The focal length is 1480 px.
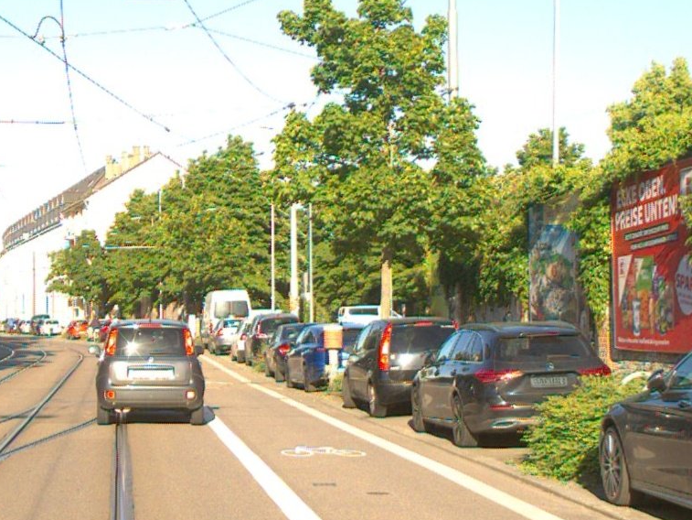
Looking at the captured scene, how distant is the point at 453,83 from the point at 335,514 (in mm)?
23251

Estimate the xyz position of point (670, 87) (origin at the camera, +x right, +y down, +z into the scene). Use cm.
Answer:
(1694, -862, 8081)

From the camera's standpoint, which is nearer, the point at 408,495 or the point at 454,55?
the point at 408,495

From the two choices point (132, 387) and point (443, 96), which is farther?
point (443, 96)

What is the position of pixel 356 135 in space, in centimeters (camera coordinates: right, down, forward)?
(17, -220, 2799)

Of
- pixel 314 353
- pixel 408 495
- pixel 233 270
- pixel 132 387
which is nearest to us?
pixel 408 495

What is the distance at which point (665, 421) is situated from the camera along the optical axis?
37.8 feet

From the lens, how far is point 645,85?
82869 mm

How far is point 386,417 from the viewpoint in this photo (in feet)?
77.4

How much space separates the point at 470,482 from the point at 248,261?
6015 cm

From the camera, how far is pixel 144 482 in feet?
45.4

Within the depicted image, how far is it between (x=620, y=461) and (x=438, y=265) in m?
21.3

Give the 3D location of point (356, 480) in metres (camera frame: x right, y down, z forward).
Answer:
(0.10, 2.02, 14.30)

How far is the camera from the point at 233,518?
1149 cm

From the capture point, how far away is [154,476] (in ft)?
47.5

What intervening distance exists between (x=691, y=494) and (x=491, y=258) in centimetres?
1988

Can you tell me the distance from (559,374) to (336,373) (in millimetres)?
13435

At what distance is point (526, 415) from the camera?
17292 millimetres

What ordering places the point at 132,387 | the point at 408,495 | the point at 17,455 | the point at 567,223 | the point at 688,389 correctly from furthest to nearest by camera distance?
the point at 567,223 > the point at 132,387 > the point at 17,455 > the point at 408,495 > the point at 688,389

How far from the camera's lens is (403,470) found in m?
15.3

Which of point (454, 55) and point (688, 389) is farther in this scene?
point (454, 55)

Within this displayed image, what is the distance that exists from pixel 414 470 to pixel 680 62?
70045 mm

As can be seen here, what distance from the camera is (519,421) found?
17.3m
